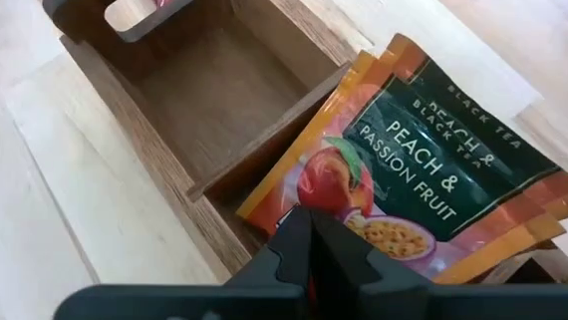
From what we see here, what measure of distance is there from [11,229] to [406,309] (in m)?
0.181

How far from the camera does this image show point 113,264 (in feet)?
0.474

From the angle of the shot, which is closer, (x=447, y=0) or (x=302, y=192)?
(x=302, y=192)

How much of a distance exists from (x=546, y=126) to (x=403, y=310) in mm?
159

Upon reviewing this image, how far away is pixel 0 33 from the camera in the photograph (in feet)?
0.587

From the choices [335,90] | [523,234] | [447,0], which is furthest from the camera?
[447,0]

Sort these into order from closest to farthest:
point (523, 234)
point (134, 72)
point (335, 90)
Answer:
point (523, 234) → point (335, 90) → point (134, 72)

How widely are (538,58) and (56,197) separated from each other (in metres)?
0.248

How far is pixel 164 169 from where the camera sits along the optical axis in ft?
0.350

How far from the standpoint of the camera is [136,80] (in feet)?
0.501

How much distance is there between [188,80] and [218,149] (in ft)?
0.129

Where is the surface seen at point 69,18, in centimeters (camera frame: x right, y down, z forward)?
(-7.5, -4.9, 11.1)

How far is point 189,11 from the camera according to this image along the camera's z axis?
0.145 m

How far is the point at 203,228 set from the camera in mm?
102

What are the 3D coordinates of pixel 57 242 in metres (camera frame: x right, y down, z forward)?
(-0.106, 0.039, 0.148)

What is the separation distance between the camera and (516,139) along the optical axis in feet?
0.275

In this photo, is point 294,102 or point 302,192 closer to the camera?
point 302,192

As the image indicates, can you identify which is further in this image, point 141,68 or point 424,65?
point 141,68

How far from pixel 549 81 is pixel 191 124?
0.579 ft

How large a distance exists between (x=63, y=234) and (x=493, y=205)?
0.565ft

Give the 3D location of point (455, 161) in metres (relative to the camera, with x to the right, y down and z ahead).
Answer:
(0.046, 0.001, 0.088)

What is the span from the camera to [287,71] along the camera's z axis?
16.1 cm

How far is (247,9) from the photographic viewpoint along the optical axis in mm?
149
